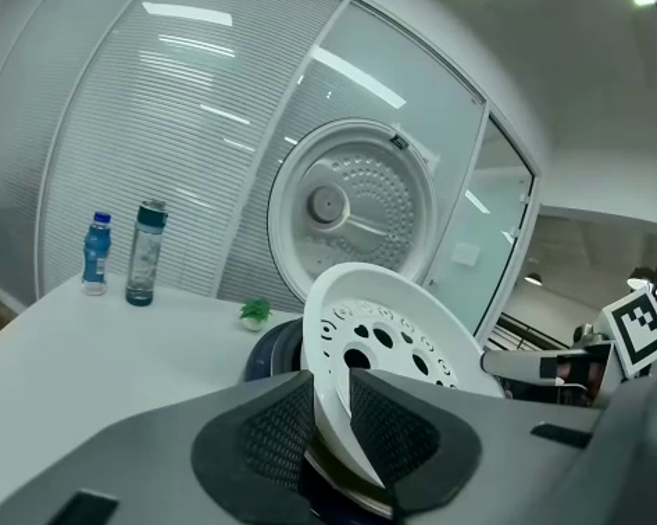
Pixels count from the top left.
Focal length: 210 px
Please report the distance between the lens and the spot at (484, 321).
Roughly 154 cm from the viewpoint.
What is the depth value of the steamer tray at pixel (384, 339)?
18 cm.
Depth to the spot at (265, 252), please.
Roughly 93 cm from the viewpoint.
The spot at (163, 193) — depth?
Approximately 74 cm.
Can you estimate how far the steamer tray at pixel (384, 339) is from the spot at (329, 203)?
Estimated: 16 cm.
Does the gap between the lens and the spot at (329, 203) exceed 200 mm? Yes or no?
yes
